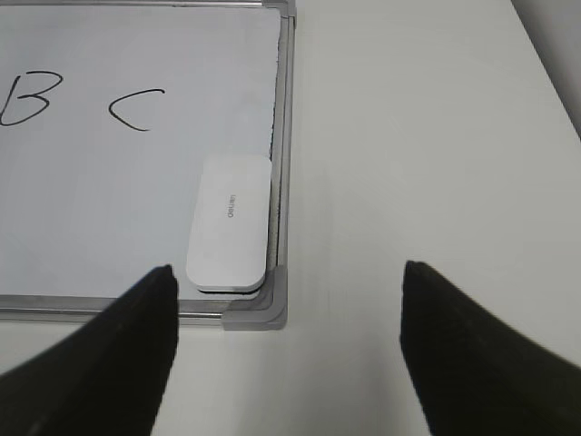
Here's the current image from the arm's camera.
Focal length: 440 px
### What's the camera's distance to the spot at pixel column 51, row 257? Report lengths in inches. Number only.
14.6

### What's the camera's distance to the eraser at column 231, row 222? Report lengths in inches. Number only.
14.1

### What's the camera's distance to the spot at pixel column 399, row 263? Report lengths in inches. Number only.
14.4

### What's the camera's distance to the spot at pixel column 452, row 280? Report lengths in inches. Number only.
14.0

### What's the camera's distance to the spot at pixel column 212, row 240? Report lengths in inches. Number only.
13.7

